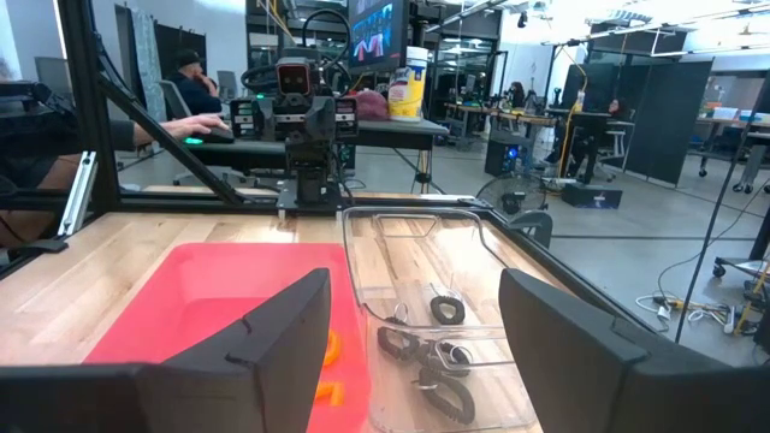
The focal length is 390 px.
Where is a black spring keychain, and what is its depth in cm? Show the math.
Position in the image: (431, 379)
Edges: (419, 374), (474, 414)
Size in the image = sqrt((474 - 419)**2 + (414 - 374)**2) = 68 px
Actual size ~ 5.9 cm
Depth = focal length * actual size / size in the image = 390 * 5.9 / 68 = 33.8 cm
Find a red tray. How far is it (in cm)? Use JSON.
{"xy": [212, 282], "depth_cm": 44.3}
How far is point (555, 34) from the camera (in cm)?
483.5
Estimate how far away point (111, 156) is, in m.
0.666
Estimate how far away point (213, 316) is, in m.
0.420
